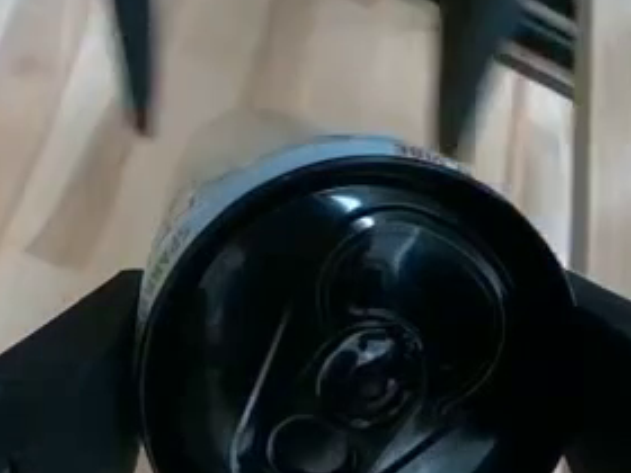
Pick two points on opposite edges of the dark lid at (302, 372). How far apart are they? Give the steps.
Actual span ≈ 5.3 cm
Edges: (140, 372), (566, 372)
Span in the image = 566 − 140 = 426 px
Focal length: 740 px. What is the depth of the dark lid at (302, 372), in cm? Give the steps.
Depth = focal length × actual span ÷ span in the image = 740 × 5.3 ÷ 426 = 9.2 cm
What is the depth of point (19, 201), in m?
0.365
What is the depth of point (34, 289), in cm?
35.2
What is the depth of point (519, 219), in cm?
8.9
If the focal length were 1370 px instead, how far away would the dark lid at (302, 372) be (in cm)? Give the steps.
Depth = focal length × actual span ÷ span in the image = 1370 × 5.3 ÷ 426 = 17.0 cm
